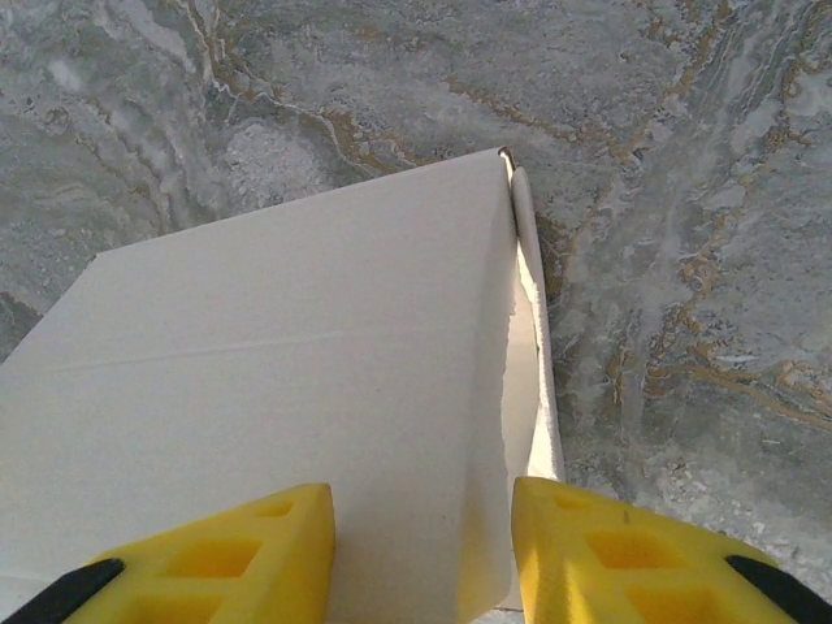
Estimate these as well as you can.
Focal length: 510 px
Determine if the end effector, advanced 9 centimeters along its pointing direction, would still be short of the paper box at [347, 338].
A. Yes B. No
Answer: B
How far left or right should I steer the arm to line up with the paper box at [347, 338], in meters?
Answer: left: 0.018 meters
